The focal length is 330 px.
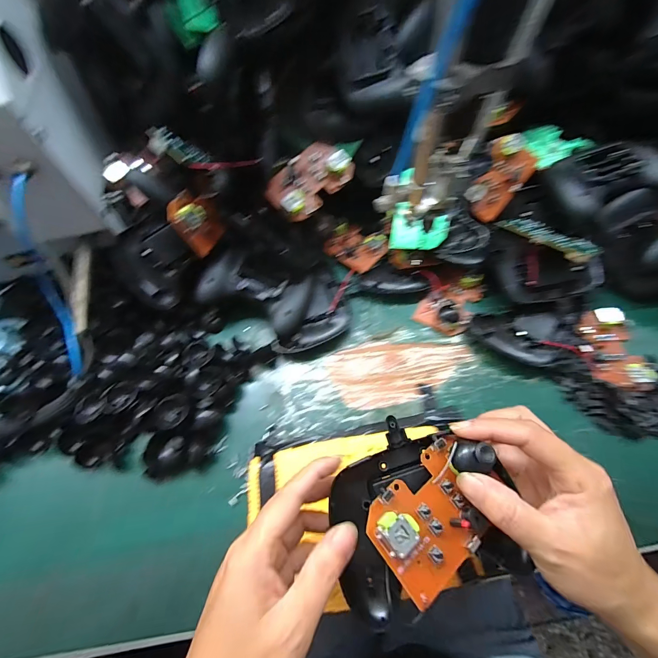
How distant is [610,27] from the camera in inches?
13.48

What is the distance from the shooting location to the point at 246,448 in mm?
316

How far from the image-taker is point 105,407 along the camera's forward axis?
316mm

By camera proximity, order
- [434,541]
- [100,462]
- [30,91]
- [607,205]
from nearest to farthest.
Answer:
[434,541]
[30,91]
[100,462]
[607,205]

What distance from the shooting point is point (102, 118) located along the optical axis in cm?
35.7

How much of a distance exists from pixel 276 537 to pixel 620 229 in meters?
0.455

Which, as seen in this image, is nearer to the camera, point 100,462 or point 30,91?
point 30,91

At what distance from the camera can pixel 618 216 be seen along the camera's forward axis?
0.360m

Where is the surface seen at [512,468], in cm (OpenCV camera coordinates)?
(13.2, 10.1, 23.7)

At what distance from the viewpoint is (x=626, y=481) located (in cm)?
30.0

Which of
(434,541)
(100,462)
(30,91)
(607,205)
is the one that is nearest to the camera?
(434,541)

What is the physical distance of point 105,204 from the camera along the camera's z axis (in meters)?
0.337

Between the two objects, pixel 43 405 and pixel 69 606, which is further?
pixel 43 405

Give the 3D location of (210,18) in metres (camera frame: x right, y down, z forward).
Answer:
(-0.101, -0.265, 0.280)

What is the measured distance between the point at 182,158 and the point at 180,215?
51 mm

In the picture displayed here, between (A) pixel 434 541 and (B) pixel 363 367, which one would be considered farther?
(B) pixel 363 367

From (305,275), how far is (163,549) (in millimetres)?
291

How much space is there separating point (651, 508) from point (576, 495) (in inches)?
7.19

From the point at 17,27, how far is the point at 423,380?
0.462 meters

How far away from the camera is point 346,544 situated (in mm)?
187

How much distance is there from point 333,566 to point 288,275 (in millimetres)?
269

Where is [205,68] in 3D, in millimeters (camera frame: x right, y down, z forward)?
(-85, -180, 227)

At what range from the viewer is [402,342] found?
1.207ft
